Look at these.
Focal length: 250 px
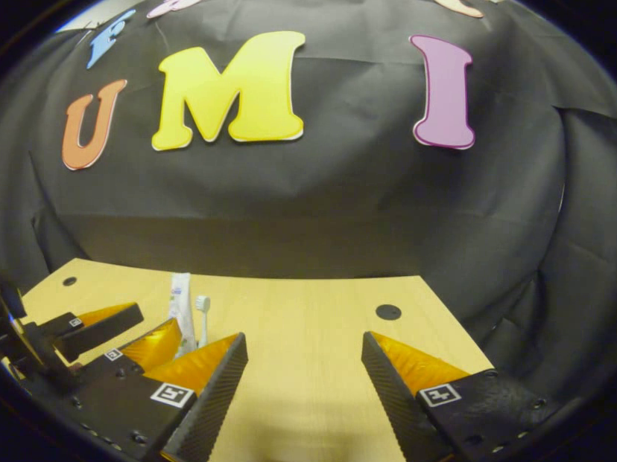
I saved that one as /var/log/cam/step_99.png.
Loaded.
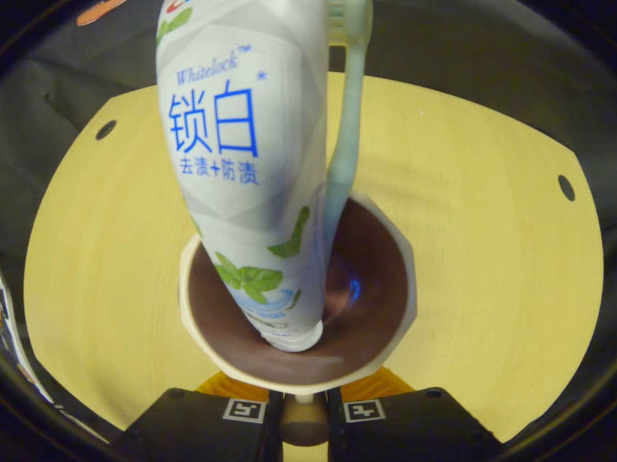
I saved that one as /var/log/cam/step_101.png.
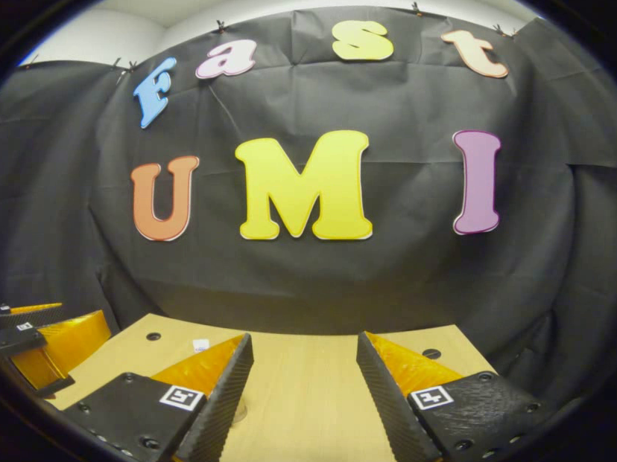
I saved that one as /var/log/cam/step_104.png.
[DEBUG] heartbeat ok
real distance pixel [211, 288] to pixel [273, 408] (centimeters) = 45
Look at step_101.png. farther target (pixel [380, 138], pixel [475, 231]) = pixel [380, 138]
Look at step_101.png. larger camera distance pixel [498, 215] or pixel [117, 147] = pixel [117, 147]
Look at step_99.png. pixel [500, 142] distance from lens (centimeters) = 38
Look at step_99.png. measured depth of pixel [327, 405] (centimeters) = 24
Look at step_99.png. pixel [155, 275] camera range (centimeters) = 54
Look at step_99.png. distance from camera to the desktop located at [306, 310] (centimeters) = 46
